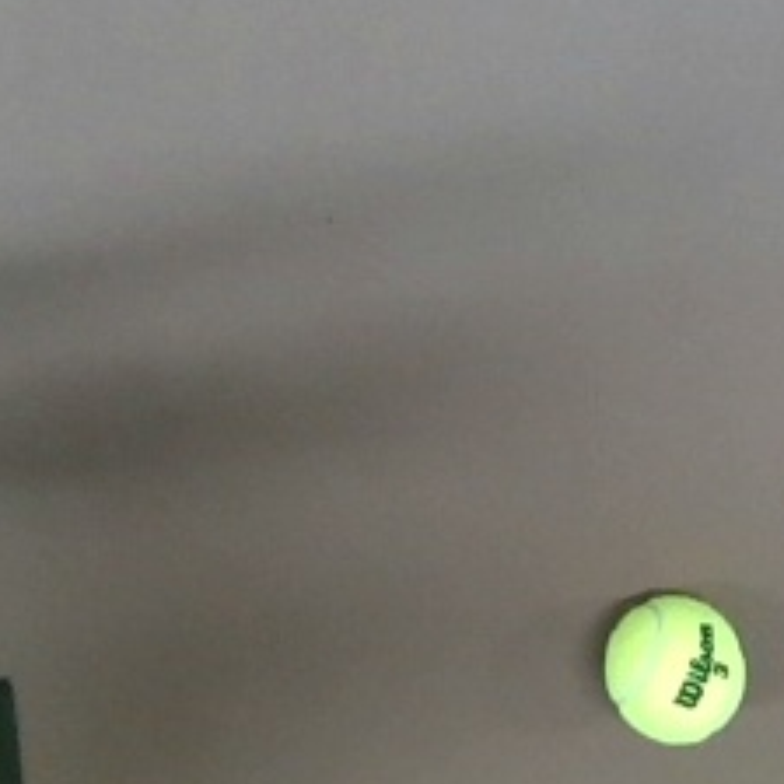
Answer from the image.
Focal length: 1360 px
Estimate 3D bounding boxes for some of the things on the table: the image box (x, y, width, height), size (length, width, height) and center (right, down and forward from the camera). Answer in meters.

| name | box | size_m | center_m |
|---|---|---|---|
| yellow tennis ball | [606, 592, 140, 154] | [0.063, 0.062, 0.059] | [0.138, 0.128, 0.677] |

